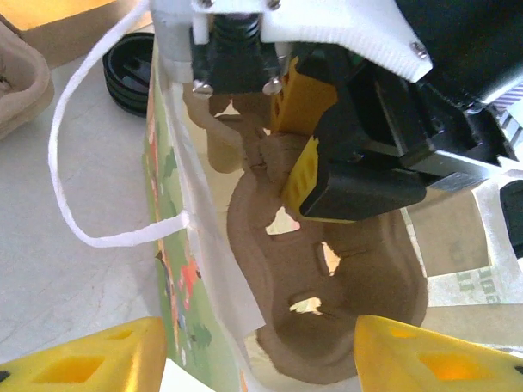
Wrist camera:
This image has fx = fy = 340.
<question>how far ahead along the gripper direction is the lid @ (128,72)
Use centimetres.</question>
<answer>31 cm from the fingertips.</answer>
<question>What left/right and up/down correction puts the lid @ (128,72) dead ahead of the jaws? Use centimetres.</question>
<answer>Go 14 cm left and 4 cm up.</answer>
